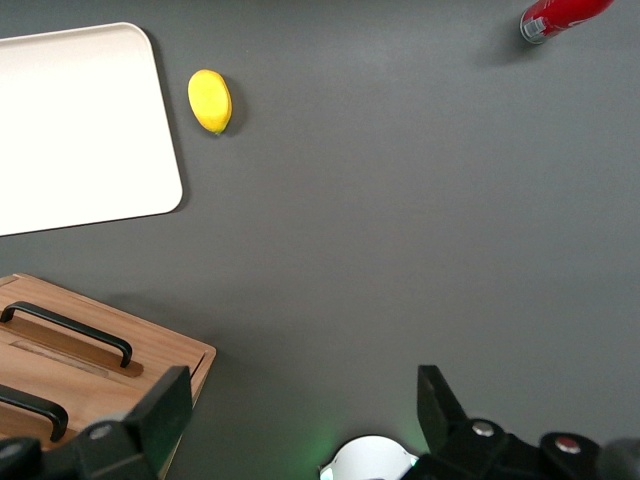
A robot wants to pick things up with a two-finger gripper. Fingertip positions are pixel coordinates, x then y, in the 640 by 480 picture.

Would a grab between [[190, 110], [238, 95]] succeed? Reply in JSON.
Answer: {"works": true}

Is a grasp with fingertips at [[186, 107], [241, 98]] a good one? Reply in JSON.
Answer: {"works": true}

